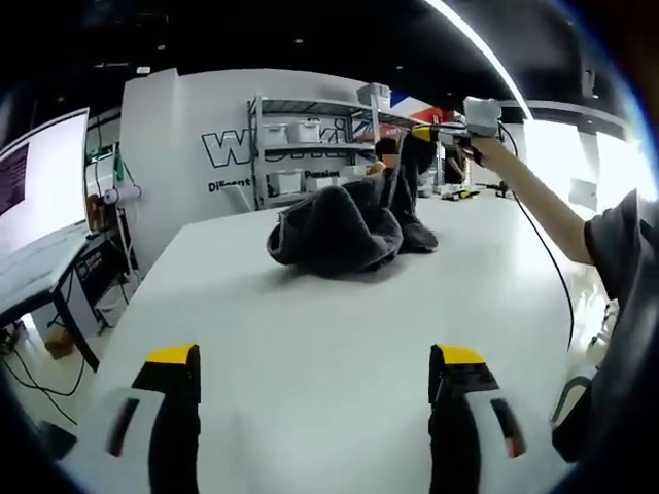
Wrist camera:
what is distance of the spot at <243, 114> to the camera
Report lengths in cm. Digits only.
223.3
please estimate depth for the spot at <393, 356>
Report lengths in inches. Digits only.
6.7
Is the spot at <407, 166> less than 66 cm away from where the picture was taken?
yes
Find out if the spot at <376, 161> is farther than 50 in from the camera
yes
